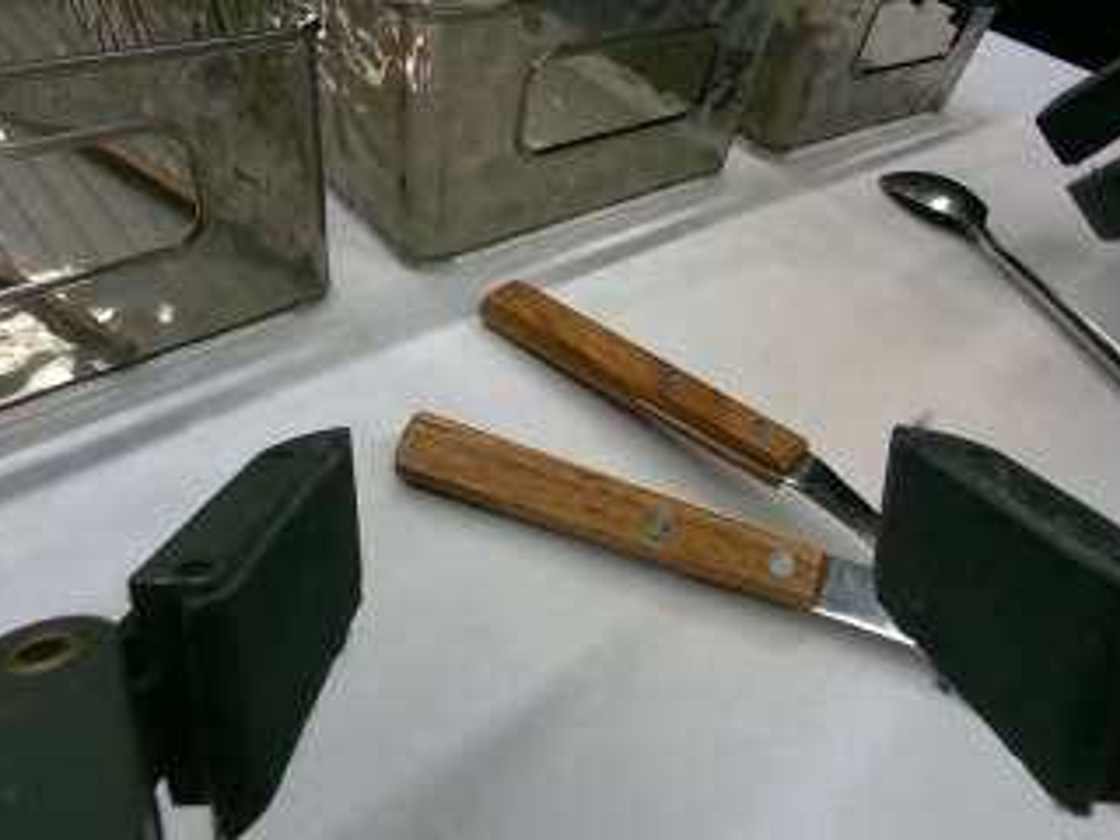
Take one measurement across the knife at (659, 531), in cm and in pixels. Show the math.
Physical size ≈ 1.4 cm
Edges: (650, 559), (670, 499)
Size in pixels = √((670 − 650)² + (559 − 499)²) = 63 px
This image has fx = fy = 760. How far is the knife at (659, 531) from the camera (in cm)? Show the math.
Distance from the camera = focal length × physical size ÷ size in pixels = 760 × 1.4 ÷ 63 = 16.9 cm
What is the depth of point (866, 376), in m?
0.232
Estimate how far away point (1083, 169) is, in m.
0.368
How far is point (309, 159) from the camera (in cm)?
18.7
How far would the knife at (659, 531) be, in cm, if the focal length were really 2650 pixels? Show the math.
Distance from the camera = focal length × physical size ÷ size in pixels = 2650 × 1.4 ÷ 63 = 58.9 cm
